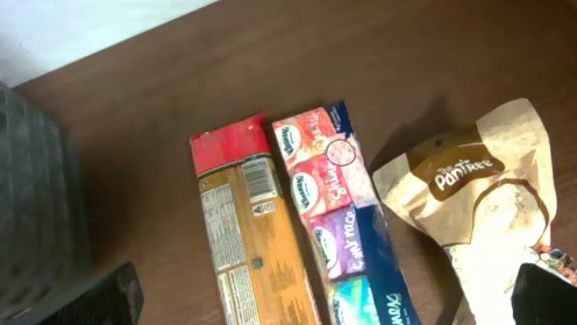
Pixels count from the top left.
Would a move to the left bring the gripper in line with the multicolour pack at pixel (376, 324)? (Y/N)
N

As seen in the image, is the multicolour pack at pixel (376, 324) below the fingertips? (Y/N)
Y

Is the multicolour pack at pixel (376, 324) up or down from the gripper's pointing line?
down

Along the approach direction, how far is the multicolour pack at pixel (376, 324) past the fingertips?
0.126m

